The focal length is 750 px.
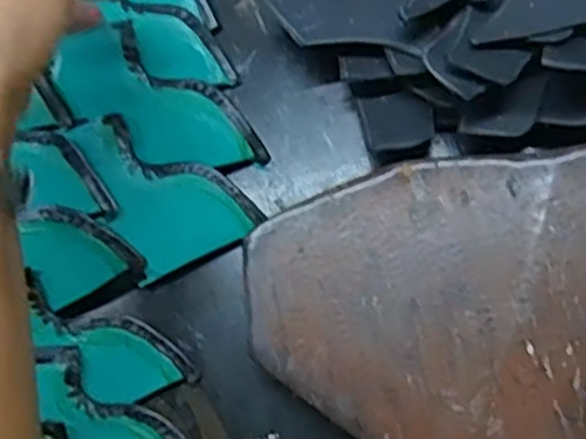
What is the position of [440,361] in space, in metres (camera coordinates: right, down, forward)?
(0.074, 0.072, 0.366)

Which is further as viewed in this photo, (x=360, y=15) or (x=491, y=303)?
(x=360, y=15)

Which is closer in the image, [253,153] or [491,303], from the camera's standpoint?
[491,303]

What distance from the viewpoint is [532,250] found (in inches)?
14.66

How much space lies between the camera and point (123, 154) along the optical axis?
42.8 centimetres

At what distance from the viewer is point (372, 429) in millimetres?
364

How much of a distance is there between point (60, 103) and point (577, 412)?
12.53 inches

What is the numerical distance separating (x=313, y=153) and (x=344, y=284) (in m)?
0.086

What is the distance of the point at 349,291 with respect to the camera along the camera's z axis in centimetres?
38.4

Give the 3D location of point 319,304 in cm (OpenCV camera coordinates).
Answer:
(1.4, 4.4, 38.5)

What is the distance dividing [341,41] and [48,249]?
188 millimetres

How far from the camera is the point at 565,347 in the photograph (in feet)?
1.166

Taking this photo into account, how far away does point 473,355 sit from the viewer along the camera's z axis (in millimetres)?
364

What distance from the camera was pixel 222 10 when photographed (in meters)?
0.465

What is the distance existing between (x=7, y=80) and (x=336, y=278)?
0.560ft

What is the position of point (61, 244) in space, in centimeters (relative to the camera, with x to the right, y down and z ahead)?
(-11.7, 1.5, 41.3)

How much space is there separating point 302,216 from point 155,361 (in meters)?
0.108

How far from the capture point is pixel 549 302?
14.30 inches

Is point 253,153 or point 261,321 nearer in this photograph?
point 261,321

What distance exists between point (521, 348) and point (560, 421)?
4.1cm

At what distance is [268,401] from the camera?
39.6 cm
